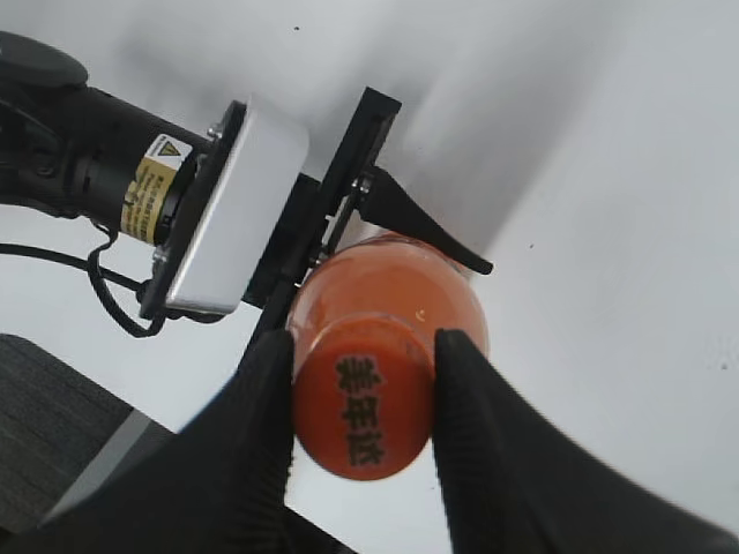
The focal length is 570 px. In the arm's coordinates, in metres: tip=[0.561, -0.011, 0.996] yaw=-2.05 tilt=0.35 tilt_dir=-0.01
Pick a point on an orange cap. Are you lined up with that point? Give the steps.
Orange cap: pixel (363, 389)
Going straight down, the gripper lands at: (366, 375)
Offset right in the picture ≈ 0.000 m
Offset up in the picture ≈ -0.001 m
Picture right, in the arm's axes = (cos(yaw), sin(yaw)) = (cos(-2.05), sin(-2.05)) = (-0.461, -0.887)
Picture up, in the arm's axes = (-sin(yaw), cos(yaw)) = (0.887, -0.461)
Move = offset right × picture right + offset up × picture up = 0.000 × (-0.461, -0.887) + (-0.001) × (0.887, -0.461) = (-0.001, 0.000) m
Target = tip + move = (0.561, -0.011) + (-0.001, 0.000) = (0.560, -0.011) m
Distance to move = √((-0.001)² + 0.000²) = 0.001 m
Lined up (within 0.02 m)? 0.001 < 0.02, so yes
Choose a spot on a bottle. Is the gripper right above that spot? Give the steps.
Bottle: pixel (367, 312)
Going straight down, the gripper lands at: (366, 375)
Offset right in the picture ≈ -0.002 m
Offset up in the picture ≈ 0.012 m
Picture right, in the arm's axes = (cos(yaw), sin(yaw)) = (cos(-2.05), sin(-2.05)) = (-0.461, -0.887)
Picture up, in the arm's axes = (-sin(yaw), cos(yaw)) = (0.887, -0.461)
Move = offset right × picture right + offset up × picture up = -0.002 × (-0.461, -0.887) + 0.012 × (0.887, -0.461) = (0.012, -0.004) m
Target = tip + move = (0.561, -0.011) + (0.012, -0.004) = (0.573, -0.015) m
Distance to move = √(0.012² + (-0.004)²) = 0.013 m
Lined up (within 0.02 m)? 0.013 < 0.02, so yes
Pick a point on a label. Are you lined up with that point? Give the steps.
Label: pixel (163, 161)
Going straight down, the gripper lands at: (366, 375)
Offset right in the picture ≈ -0.106 m
Offset up in the picture ≈ 0.052 m
Picture right, in the arm's axes = (cos(yaw), sin(yaw)) = (cos(-2.05), sin(-2.05)) = (-0.461, -0.887)
Picture up, in the arm's axes = (-sin(yaw), cos(yaw)) = (0.887, -0.461)
Move = offset right × picture right + offset up × picture up = -0.106 × (-0.461, -0.887) + 0.052 × (0.887, -0.461) = (0.095, 0.070) m
Target = tip + move = (0.561, -0.011) + (0.095, 0.070) = (0.656, 0.059) m
Distance to move = √(0.095² + 0.070²) = 0.118 m
Lined up (within 0.02 m)? 0.118 ≥ 0.02, so no
